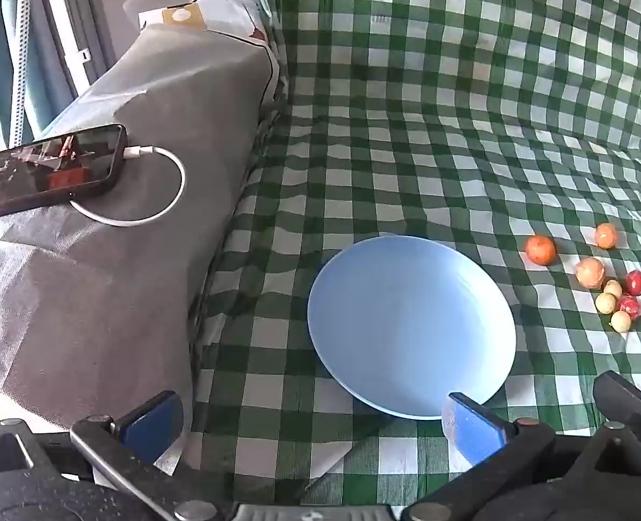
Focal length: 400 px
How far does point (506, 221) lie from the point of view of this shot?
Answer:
48 cm
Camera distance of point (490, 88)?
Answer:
61 cm
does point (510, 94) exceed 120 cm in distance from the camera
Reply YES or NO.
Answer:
NO
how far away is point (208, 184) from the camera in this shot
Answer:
36 cm
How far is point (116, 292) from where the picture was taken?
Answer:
24 cm
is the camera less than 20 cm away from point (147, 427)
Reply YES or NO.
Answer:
YES
